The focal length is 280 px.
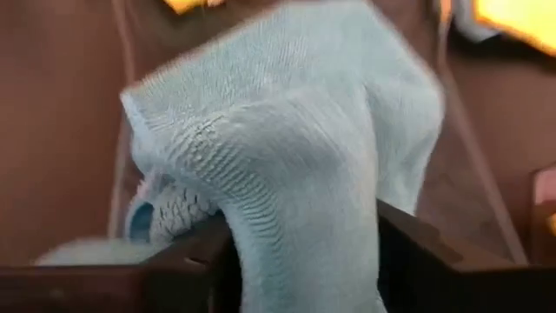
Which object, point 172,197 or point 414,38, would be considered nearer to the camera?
point 172,197

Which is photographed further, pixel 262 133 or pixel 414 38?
pixel 414 38

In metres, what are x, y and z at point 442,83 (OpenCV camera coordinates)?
(0.155, -0.071, 0.265)

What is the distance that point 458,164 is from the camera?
236 millimetres

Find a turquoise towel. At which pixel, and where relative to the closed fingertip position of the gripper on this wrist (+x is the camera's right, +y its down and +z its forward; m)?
[287,165], offset (-0.008, -0.017, -0.032)

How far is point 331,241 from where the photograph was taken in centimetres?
7.7

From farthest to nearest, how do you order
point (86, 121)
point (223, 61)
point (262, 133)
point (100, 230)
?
point (86, 121)
point (100, 230)
point (223, 61)
point (262, 133)

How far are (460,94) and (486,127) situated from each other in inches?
1.51

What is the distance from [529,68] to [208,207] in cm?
35.8

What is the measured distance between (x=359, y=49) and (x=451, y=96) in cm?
20.0

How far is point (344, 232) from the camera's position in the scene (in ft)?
0.252

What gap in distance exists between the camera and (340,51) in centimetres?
10.4

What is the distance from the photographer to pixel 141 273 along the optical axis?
0.035 m

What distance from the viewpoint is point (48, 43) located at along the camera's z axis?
23.9 cm

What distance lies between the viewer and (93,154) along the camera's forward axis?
206 millimetres

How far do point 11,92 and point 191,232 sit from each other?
247 millimetres

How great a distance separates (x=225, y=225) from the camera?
78mm

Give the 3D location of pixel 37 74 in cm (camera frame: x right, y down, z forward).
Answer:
(-19.6, -6.8, 22.6)
